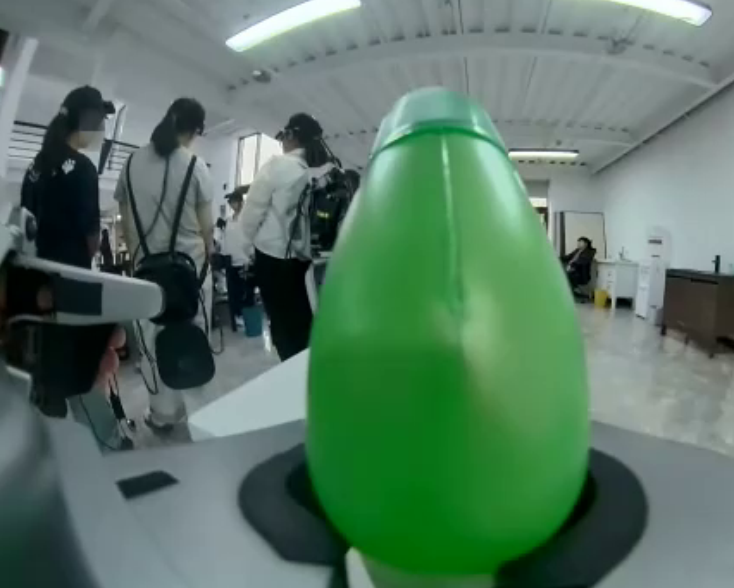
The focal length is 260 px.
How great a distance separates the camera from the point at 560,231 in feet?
12.947

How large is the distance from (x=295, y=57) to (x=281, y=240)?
2.621 metres

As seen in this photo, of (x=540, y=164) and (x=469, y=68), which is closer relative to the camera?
(x=469, y=68)

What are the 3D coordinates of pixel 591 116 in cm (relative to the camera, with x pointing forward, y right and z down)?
(237.4, 309.0, -262.4)

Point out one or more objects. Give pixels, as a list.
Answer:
- green cleaner bottle [447, 344]

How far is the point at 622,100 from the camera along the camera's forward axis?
1.784 metres

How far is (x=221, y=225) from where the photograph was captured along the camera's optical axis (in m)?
3.380

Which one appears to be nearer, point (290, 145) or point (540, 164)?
point (290, 145)

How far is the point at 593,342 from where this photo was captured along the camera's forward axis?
201.2cm

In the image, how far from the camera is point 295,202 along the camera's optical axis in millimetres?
1134

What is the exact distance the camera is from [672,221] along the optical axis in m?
1.871

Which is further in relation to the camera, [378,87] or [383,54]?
[378,87]

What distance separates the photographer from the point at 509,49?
5.095 feet

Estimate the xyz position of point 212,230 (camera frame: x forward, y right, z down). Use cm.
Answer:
(121.0, -74.7, -29.0)

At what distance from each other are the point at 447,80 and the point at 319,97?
174.3 centimetres

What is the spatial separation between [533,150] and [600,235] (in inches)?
86.00

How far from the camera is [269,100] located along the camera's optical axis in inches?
126.33

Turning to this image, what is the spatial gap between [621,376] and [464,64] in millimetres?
3444
